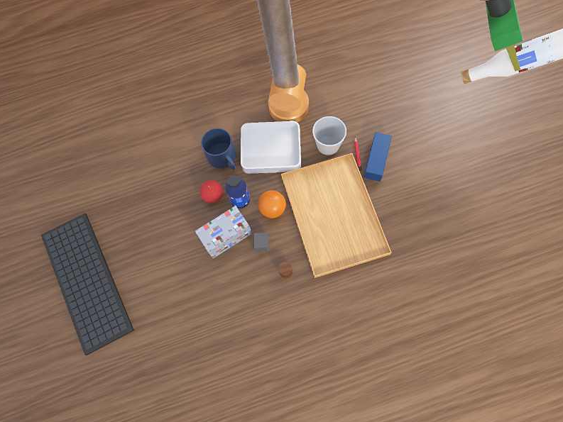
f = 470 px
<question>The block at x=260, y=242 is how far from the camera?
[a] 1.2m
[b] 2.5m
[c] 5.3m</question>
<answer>a</answer>
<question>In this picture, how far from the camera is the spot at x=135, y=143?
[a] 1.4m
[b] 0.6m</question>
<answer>a</answer>
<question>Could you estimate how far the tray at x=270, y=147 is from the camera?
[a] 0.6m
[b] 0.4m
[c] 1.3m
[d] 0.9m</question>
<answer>c</answer>
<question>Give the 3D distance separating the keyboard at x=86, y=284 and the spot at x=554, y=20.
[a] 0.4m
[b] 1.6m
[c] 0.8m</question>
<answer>b</answer>
